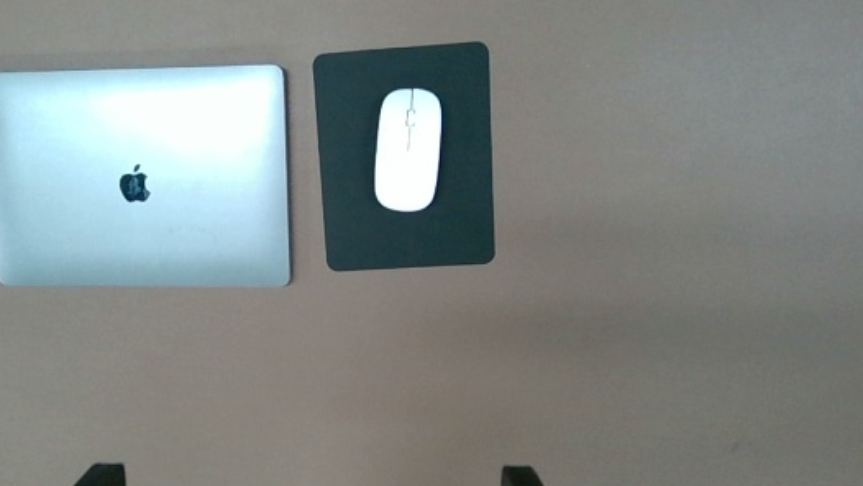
In a left-right flipped copy of this picture, which side would the silver laptop be on relative to the white mouse, right or left? Right.
After a horizontal flip of the picture, would the white mouse sit further to the right or left than the silver laptop? Left.
